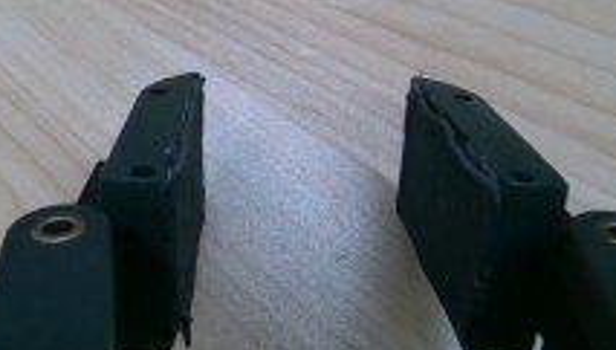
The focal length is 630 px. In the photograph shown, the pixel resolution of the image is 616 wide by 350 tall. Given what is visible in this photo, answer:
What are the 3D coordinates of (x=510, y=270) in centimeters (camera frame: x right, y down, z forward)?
(2.2, 1.0, 7.3)

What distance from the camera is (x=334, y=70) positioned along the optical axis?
126 millimetres

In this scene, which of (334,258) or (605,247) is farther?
(334,258)

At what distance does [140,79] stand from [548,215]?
3.18 inches

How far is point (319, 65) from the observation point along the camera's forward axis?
12.6 centimetres

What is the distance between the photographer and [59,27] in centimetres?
12.5

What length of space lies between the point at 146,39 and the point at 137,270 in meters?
0.07

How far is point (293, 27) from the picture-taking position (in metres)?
0.13

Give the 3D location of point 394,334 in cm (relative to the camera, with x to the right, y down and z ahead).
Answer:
(1.3, 2.4, 10.2)

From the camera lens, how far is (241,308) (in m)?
0.10

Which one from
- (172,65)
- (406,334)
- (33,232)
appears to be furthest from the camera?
(172,65)

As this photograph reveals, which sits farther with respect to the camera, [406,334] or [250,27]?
[250,27]

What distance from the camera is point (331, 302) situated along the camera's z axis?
4.09 inches

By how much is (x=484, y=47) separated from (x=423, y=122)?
0.170 feet

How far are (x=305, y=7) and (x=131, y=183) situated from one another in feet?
0.26

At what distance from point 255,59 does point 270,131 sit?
1.7 cm

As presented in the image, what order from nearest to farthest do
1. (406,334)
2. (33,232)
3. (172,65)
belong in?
(33,232) < (406,334) < (172,65)

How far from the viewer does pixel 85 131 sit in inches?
4.48

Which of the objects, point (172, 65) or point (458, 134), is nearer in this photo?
point (458, 134)

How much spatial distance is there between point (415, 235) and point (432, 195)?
0.063 ft

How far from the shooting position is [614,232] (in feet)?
0.22

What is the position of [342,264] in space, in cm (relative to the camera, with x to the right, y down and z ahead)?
(0.5, 1.5, 10.7)

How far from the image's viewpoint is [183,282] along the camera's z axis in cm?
7.8
